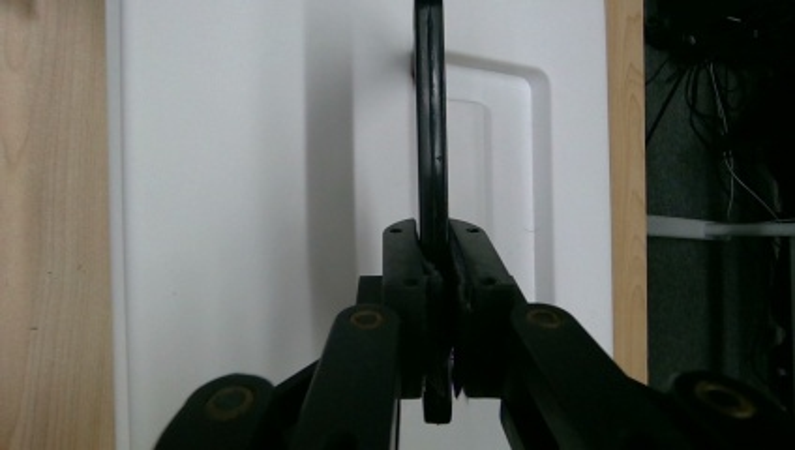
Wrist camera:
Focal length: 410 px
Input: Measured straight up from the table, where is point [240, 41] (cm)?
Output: 4.1 cm.
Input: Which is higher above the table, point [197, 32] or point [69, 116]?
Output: Point [197, 32].
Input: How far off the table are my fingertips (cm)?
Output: 16.6 cm.
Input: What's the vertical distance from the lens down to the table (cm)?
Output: 26.7 cm.
